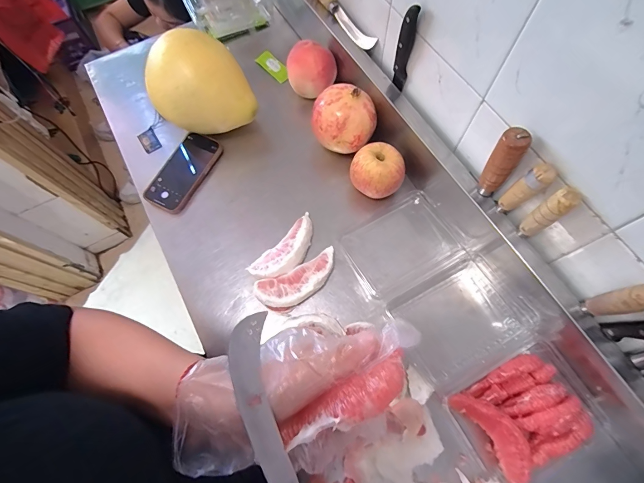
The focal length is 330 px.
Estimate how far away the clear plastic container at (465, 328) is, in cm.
46.1
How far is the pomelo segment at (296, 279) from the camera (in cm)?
49.3
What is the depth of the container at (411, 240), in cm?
52.2
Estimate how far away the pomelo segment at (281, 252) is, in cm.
51.1
